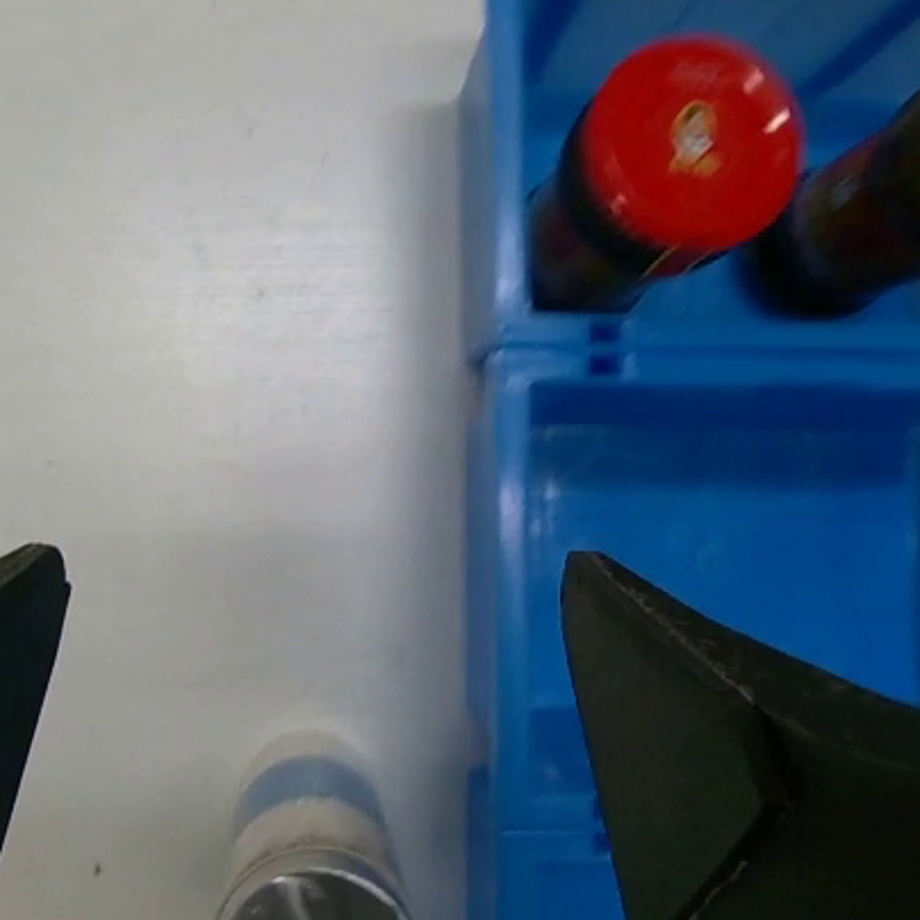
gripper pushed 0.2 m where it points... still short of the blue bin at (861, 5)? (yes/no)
Yes.
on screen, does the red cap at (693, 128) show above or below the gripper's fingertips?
Above.
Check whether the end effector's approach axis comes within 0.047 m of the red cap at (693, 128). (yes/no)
No.
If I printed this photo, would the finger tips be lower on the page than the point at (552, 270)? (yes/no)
Yes.
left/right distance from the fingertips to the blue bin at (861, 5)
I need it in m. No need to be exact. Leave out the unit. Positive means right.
0.20
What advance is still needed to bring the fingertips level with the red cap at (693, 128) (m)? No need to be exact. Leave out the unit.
0.16
